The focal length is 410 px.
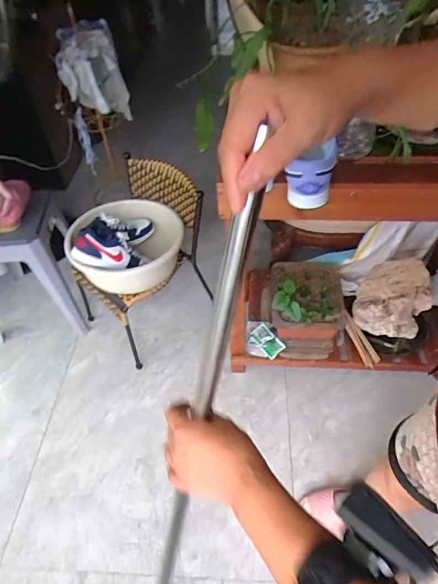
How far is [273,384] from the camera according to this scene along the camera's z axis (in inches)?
55.54

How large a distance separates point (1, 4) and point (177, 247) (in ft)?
2.72

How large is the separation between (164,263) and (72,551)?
0.83 m

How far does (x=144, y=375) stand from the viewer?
1.46m

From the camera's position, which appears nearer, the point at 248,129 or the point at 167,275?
the point at 248,129

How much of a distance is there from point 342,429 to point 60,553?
0.89m

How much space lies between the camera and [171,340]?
1570 mm

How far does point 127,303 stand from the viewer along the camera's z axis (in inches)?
50.24

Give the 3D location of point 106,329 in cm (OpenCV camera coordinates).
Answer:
(-43.2, 14.2, 155.9)

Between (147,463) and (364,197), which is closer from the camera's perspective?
(364,197)

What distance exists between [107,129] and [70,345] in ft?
3.64

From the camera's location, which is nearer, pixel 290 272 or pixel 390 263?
pixel 390 263

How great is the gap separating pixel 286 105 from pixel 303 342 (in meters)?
1.15

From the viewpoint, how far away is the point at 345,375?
1414mm

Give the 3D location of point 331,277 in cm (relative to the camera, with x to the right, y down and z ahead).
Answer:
(37.4, -4.9, 135.6)

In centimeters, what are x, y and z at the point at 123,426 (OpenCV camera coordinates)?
(-31.6, 44.5, 134.5)

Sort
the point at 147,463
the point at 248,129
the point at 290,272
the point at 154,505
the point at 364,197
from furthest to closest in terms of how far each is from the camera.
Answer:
the point at 290,272 → the point at 147,463 → the point at 154,505 → the point at 364,197 → the point at 248,129

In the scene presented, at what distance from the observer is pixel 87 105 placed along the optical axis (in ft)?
6.07

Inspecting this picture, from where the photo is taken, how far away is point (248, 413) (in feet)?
4.43

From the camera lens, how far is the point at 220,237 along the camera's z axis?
1.95 meters

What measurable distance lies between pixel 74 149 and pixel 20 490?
145.3cm

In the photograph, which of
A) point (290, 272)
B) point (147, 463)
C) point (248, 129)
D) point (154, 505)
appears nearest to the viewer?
point (248, 129)

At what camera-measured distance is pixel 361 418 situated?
1.32m
